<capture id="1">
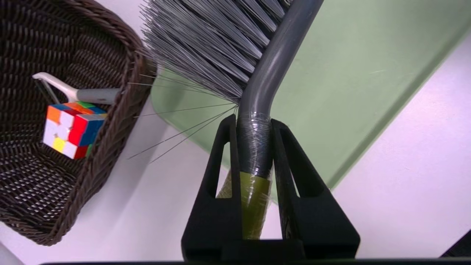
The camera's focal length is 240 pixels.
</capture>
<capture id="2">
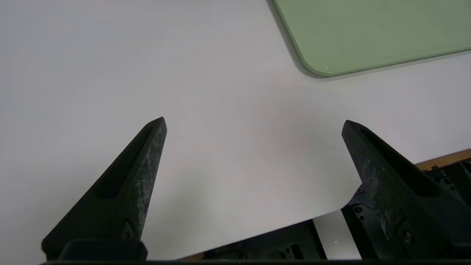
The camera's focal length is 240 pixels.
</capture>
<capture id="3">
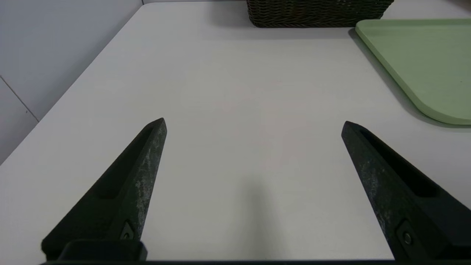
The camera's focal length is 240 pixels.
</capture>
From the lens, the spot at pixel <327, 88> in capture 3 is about 11.7 inches away.
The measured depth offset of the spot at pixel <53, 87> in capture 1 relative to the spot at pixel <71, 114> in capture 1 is 2.3 inches.
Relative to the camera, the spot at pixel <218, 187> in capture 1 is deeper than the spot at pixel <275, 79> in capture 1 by 8.2 inches.
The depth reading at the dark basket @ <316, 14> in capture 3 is 16.1 inches.
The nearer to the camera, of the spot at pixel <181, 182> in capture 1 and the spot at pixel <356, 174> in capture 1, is the spot at pixel <356, 174> in capture 1.
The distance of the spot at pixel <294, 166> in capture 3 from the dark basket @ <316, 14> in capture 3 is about 12.6 inches.
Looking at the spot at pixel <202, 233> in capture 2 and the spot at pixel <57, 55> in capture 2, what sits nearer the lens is the spot at pixel <202, 233> in capture 2.
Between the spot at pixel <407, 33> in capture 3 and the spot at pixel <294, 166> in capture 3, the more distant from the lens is the spot at pixel <407, 33> in capture 3.
